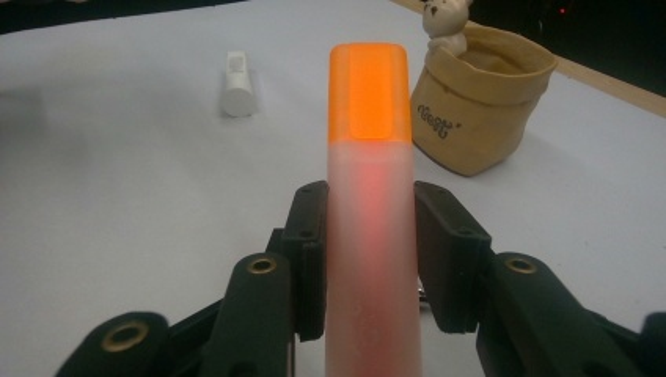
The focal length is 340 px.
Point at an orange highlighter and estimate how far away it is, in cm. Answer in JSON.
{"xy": [373, 332], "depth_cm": 8.1}
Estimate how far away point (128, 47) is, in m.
0.377
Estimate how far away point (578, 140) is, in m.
0.281
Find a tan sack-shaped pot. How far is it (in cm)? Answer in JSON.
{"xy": [479, 90], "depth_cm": 19.8}
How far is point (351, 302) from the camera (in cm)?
8.2
